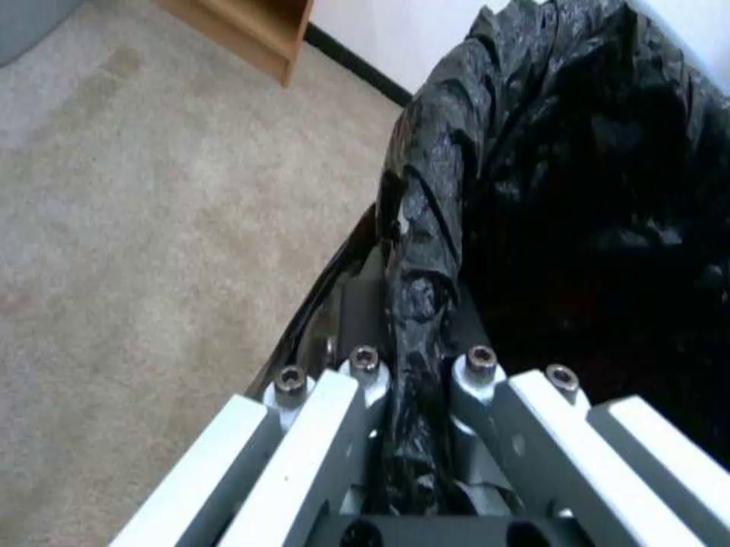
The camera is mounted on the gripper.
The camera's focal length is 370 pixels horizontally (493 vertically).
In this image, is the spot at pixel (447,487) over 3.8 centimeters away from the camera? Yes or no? Yes
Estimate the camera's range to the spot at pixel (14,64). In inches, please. Around 21.7 inches
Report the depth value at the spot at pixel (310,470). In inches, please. Around 2.6 inches
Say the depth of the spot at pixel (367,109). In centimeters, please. Around 117.1 centimeters
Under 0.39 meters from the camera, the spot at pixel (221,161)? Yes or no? No
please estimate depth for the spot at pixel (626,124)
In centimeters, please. Around 16.6 centimeters
